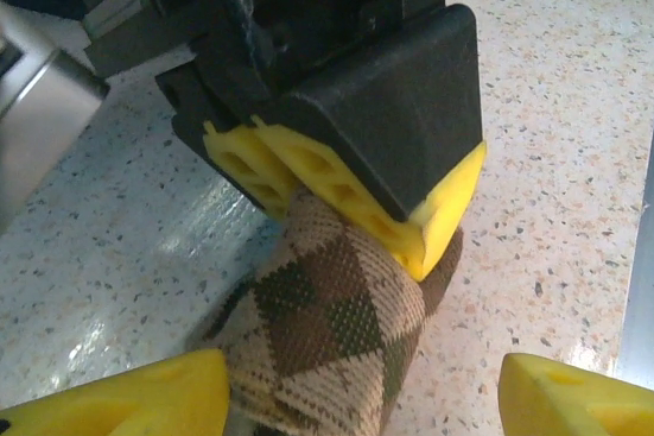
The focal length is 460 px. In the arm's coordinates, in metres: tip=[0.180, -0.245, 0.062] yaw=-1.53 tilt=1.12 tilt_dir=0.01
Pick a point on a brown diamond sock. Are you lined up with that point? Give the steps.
Brown diamond sock: at (322, 365)
Going straight down, the gripper lands at: (361, 383)
Error right in the image ≈ -0.009 m
Error up in the image ≈ 0.002 m
Image right, in the arm's axes = (cos(yaw), sin(yaw)) = (cos(-1.53), sin(-1.53)) = (0.041, -0.999)
Image up, in the arm's axes = (-sin(yaw), cos(yaw)) = (0.999, 0.041)
Move = error right * image right + error up * image up = -0.009 * (0.041, -0.999) + 0.002 * (0.999, 0.041) = (0.002, 0.009) m
Target = tip + move = (0.180, -0.245) + (0.002, 0.009) = (0.182, -0.236) m
Distance to move = sqrt(0.002^2 + 0.009^2) = 0.009 m
Lined up (within 0.02 m)? 0.009 < 0.02, so yes
